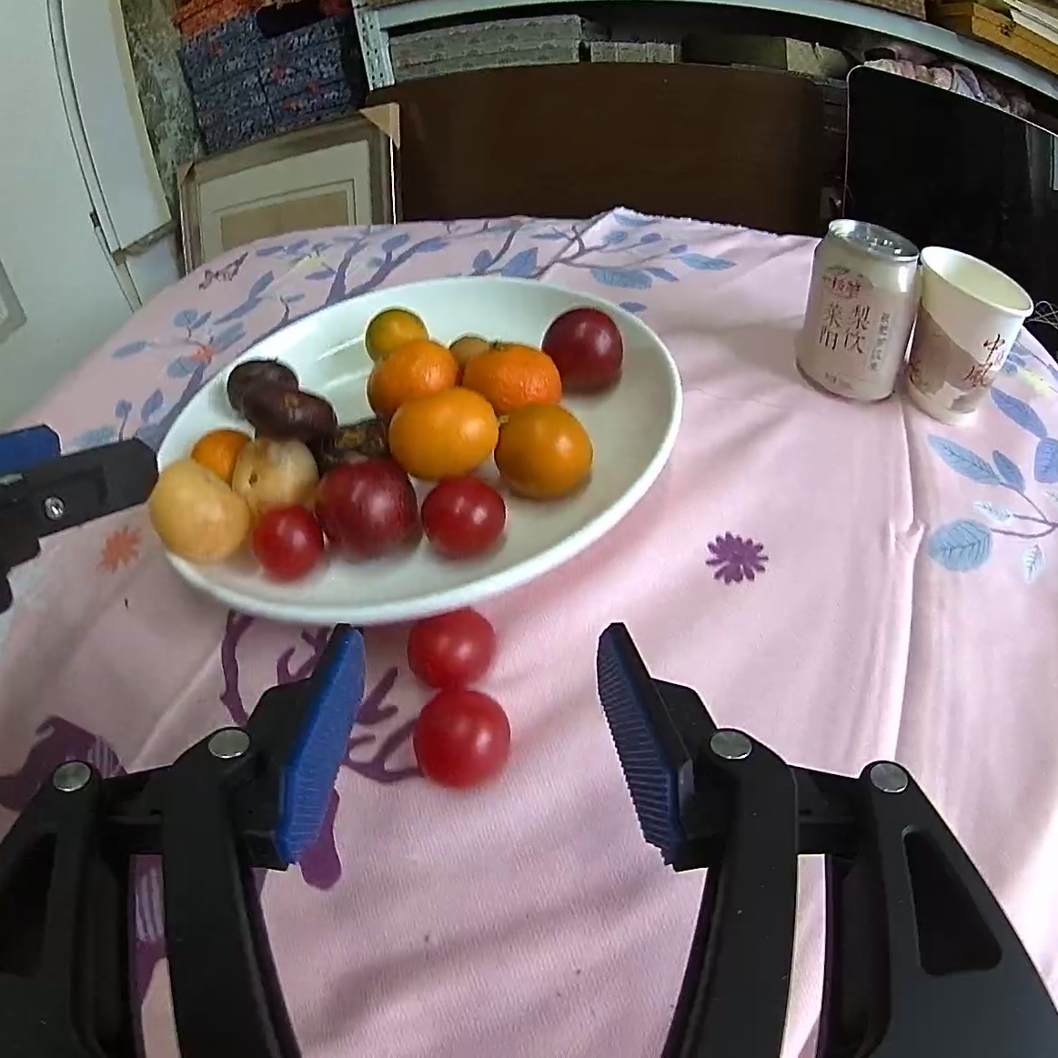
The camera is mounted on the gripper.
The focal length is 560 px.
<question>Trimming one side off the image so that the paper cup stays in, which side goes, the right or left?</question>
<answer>left</answer>
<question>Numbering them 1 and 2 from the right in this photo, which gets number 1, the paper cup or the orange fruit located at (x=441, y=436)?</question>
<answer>the paper cup</answer>
